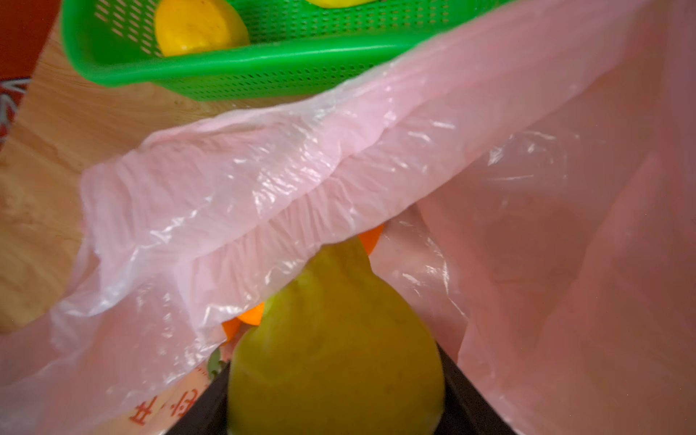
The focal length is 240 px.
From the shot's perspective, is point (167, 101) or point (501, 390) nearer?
point (501, 390)

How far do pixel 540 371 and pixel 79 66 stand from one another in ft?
1.402

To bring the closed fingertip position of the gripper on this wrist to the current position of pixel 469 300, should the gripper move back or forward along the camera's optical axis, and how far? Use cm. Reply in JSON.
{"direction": "forward", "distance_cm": 10.5}

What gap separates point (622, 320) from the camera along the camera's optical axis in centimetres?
17.6

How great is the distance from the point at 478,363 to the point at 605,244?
128 millimetres

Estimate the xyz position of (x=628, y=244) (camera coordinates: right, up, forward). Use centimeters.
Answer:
(21.3, -2.4, 18.0)

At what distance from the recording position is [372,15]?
0.240 metres

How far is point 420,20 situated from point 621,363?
0.302m

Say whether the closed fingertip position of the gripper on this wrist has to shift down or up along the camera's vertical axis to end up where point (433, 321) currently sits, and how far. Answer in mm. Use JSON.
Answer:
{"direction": "down", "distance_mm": 37}

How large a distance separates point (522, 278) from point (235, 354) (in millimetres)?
213

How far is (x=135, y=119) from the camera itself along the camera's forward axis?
30.8cm

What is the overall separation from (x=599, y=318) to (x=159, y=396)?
0.317 metres

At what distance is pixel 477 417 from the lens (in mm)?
59

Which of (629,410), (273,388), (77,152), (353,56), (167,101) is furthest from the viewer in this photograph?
(77,152)

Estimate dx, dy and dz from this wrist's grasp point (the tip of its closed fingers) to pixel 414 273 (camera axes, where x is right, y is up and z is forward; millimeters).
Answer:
(66, -1, 117)

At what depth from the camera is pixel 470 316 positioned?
0.650ft

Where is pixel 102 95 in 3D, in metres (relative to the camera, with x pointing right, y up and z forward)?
(-0.319, 0.145, 0.327)

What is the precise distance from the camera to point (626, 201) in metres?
0.183

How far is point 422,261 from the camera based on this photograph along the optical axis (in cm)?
21.1

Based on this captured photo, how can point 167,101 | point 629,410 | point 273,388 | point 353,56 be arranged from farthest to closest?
point 167,101
point 629,410
point 353,56
point 273,388

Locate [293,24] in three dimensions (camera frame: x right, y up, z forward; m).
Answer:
(-0.049, 0.186, 0.259)

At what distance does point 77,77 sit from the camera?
0.342 m

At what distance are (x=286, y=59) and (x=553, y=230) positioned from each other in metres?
0.229

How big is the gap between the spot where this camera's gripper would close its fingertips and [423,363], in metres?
0.038

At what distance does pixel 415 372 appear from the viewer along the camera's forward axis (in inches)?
2.55

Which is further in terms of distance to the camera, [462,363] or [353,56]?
[462,363]

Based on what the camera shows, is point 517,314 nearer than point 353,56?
No
